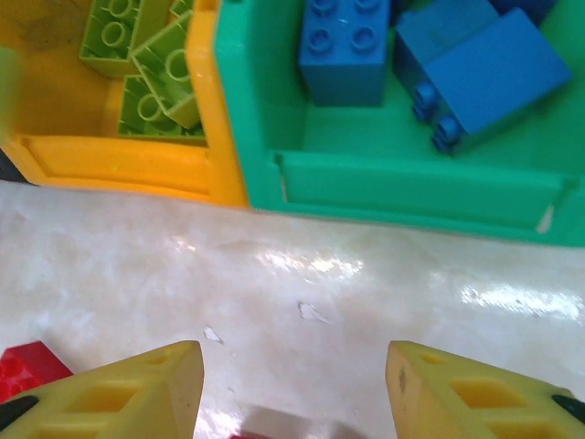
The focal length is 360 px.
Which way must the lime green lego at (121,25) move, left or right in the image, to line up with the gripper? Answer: right
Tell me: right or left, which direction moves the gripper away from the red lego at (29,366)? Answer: right
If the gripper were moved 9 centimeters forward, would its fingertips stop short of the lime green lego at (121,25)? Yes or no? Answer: Yes
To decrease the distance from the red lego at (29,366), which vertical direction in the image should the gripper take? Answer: down
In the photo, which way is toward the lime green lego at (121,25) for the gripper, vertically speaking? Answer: up
